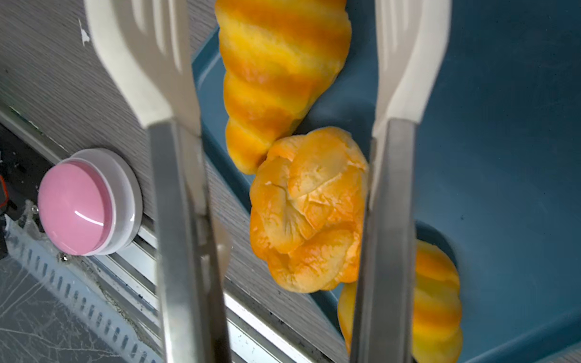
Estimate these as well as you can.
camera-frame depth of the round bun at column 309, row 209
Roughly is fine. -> ~7 inches
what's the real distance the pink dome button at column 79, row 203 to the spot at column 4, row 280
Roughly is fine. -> ~8 inches
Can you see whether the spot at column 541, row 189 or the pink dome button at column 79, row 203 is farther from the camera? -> the pink dome button at column 79, row 203
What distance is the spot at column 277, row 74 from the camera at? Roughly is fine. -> ~6 inches
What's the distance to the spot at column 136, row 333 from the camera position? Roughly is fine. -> ~12 inches
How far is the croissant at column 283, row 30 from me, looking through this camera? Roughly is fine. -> ~6 inches
